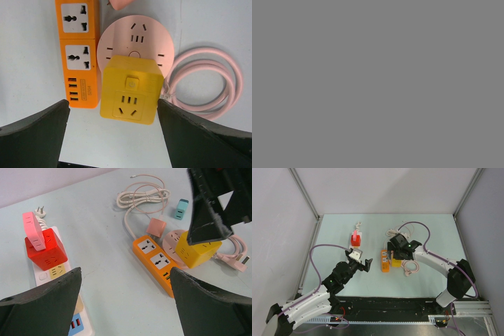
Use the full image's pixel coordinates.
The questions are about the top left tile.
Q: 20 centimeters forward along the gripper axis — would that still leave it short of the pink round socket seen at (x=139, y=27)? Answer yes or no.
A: no
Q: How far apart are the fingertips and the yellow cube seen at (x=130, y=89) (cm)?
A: 2.2 centimeters
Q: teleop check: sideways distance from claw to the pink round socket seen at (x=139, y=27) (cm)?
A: right: 3.2 centimeters
